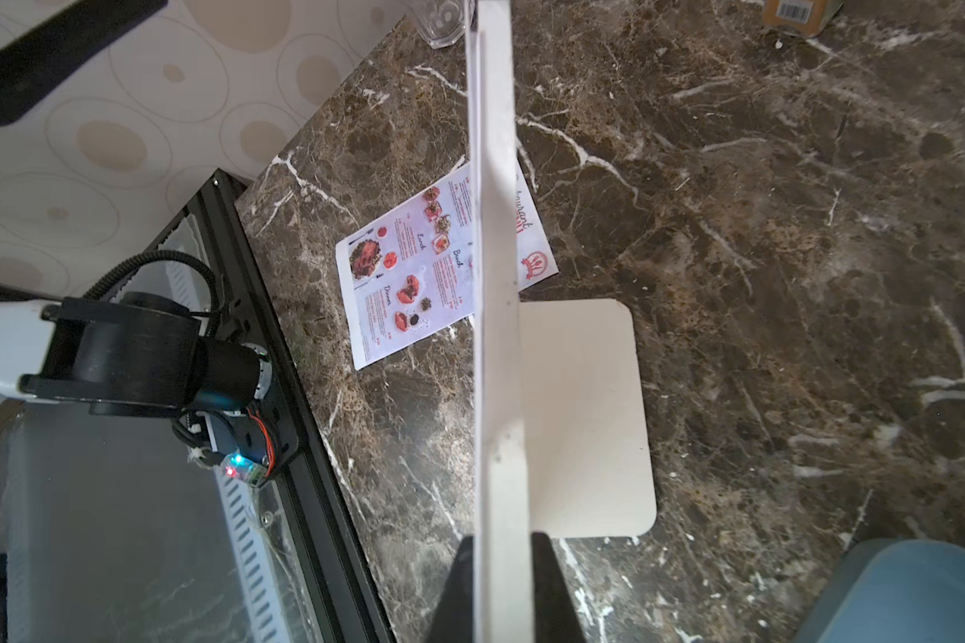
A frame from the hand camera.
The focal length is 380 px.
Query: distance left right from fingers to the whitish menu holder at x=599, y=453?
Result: 6.3 centimeters right
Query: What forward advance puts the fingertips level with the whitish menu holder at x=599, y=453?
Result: 13.7 centimeters
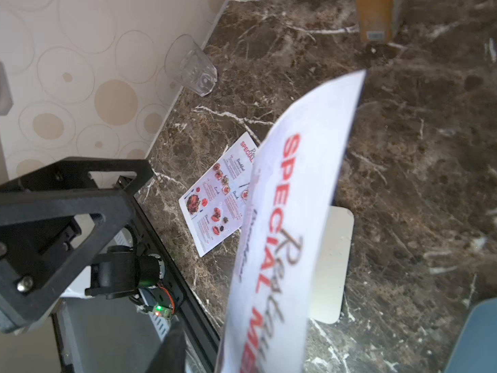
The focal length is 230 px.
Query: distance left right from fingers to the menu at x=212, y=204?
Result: 1.2 centimeters left
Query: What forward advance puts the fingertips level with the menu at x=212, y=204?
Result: 34.8 centimeters
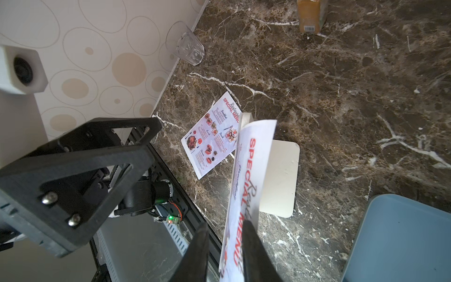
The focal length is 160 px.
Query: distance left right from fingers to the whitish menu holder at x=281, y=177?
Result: 11.6 centimeters right
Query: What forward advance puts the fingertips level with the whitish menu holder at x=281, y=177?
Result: 20.1 centimeters
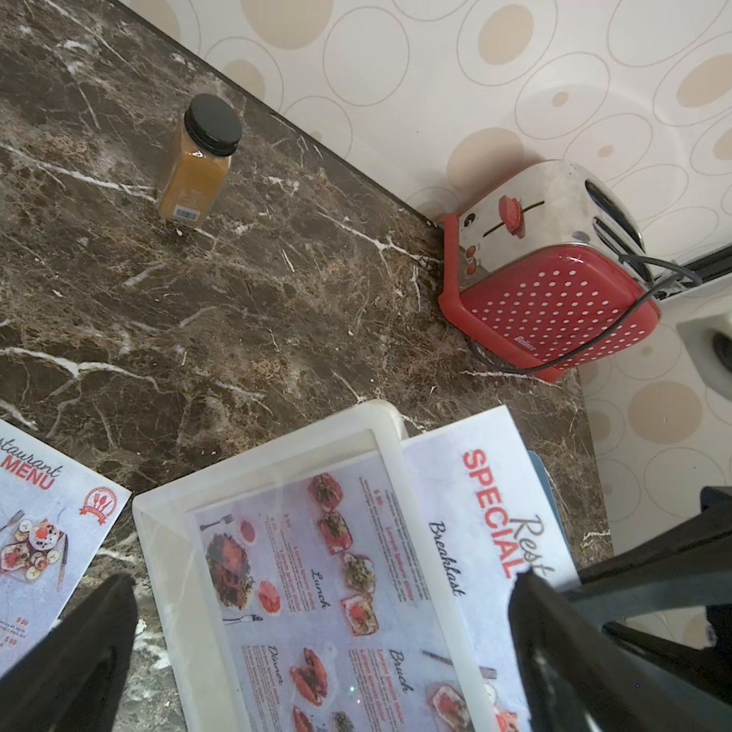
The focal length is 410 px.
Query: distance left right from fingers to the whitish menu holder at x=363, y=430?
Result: 1.9 centimeters right
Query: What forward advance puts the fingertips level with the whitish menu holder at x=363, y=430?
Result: 8.4 centimeters
